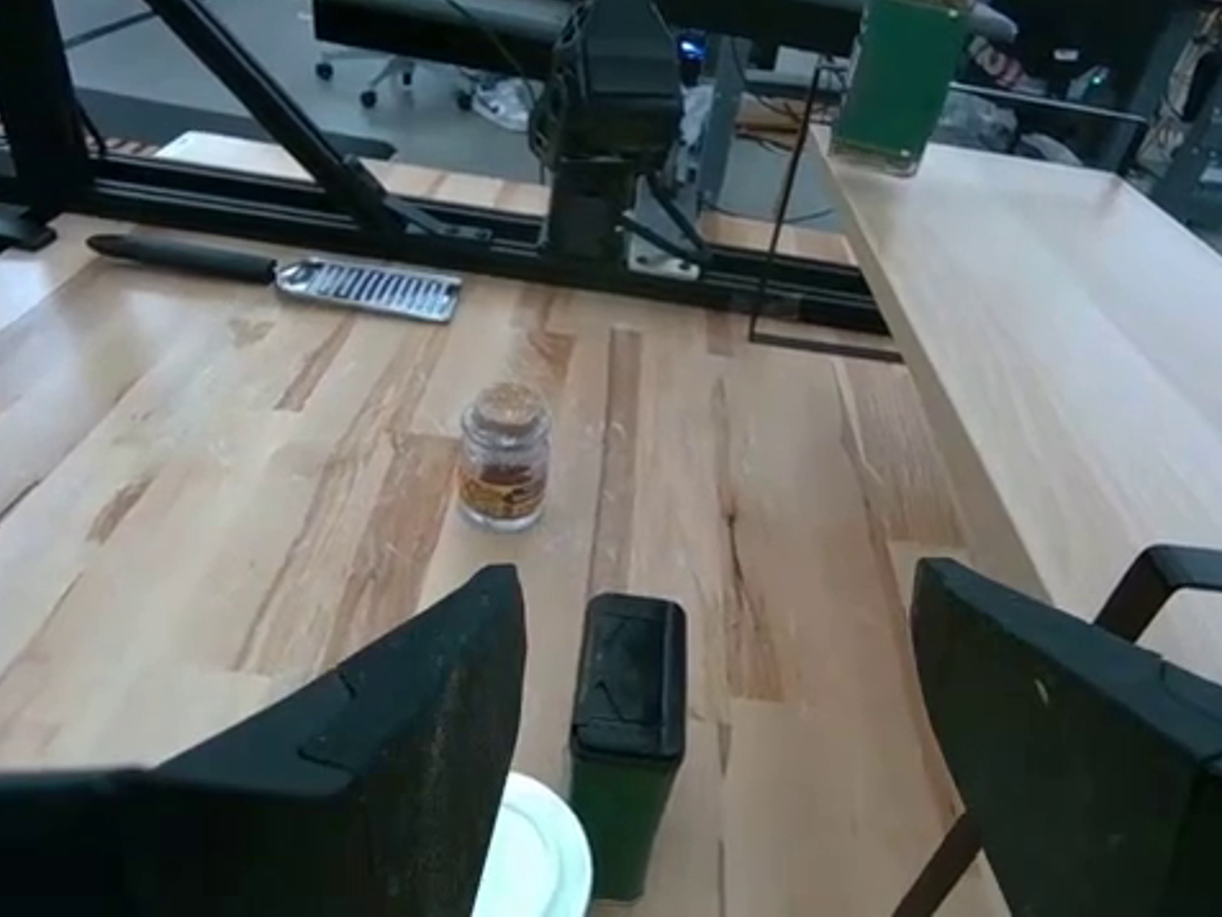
Input: As seen in the photo, which lies farther from the camera: the smooth white lid or the metal grater?
(A) the smooth white lid (B) the metal grater
Output: B
Input: How wide is the brownish jar near (504, 419), so I know how far to open the claw?
(A) 3.8 cm (B) 13.8 cm (C) 9.0 cm (D) 5.8 cm
Output: A
Input: Roughly how long would you say the brownish jar near (504, 419) is?
(A) 41.9 cm (B) 22.9 cm (C) 12.5 cm (D) 6.8 cm
Output: D
